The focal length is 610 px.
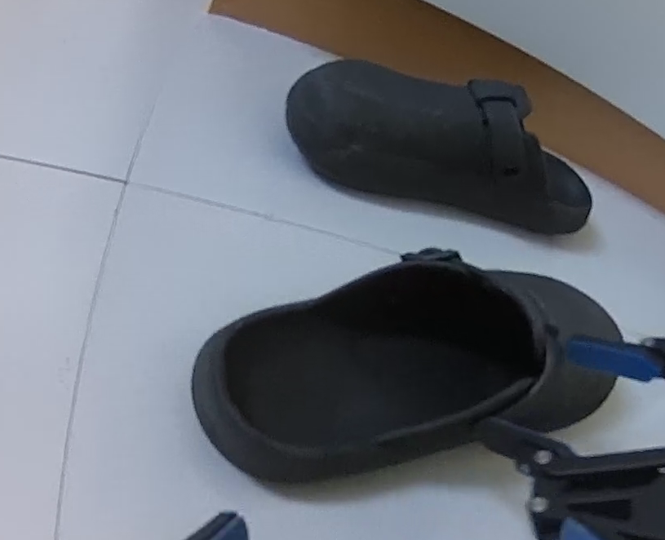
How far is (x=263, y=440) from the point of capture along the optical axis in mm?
269

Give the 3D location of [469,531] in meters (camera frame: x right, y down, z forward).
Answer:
(0.081, 0.155, 0.333)

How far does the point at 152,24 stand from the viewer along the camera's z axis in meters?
0.49

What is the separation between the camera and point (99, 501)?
26.0 centimetres

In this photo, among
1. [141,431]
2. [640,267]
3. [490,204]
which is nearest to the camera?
[141,431]

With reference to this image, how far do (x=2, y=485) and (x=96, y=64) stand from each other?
0.32m

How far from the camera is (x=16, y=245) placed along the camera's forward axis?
326 mm

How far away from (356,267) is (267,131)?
0.14 m

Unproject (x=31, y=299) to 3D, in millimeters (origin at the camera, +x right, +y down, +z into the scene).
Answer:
(-168, 11, 310)

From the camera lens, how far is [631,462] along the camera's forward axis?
21.6cm

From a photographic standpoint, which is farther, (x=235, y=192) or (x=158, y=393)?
(x=235, y=192)

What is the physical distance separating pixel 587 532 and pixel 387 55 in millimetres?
545

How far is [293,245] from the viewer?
0.41 m

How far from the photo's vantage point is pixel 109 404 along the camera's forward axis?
29.3 centimetres

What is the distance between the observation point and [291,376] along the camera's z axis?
312 millimetres

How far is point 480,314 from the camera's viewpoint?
0.33 meters

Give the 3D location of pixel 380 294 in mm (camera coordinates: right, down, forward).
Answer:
(26, 14, 334)

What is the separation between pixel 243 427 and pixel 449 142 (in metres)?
0.27

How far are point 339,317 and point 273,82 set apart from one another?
26.2 cm

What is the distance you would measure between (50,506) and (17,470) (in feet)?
0.08

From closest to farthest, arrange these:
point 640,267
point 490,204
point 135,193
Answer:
1. point 135,193
2. point 490,204
3. point 640,267

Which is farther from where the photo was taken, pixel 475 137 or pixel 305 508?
pixel 475 137

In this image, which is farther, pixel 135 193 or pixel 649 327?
pixel 649 327
